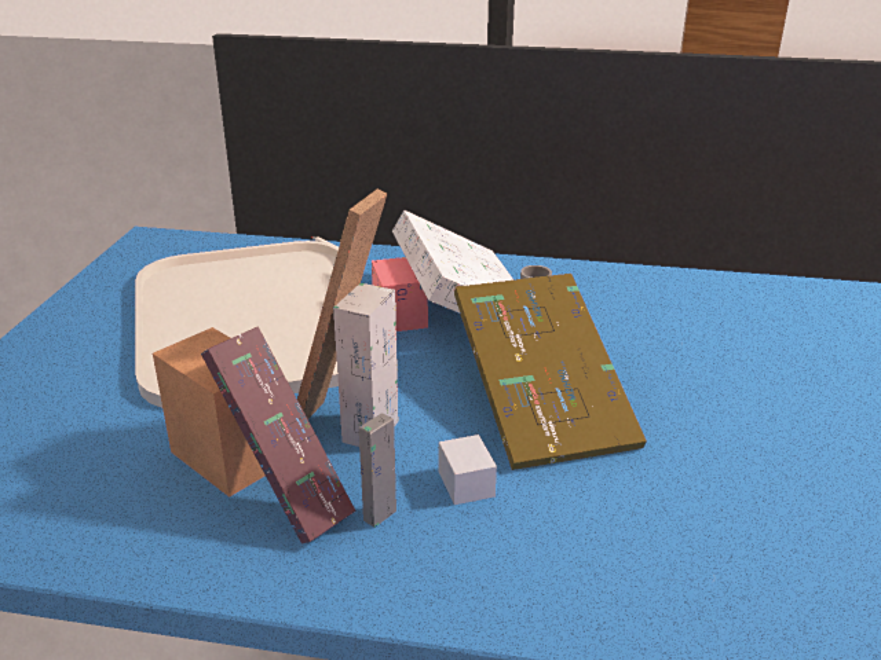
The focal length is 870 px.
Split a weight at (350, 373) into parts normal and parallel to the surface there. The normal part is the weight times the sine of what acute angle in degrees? 0 deg.
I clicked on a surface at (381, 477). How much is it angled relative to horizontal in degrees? 90 deg.
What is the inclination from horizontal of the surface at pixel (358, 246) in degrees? 72 deg.
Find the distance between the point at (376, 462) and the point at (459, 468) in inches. 3 in.
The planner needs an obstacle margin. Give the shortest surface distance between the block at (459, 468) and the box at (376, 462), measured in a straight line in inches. 2 in.
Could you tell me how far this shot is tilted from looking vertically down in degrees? 60 deg.
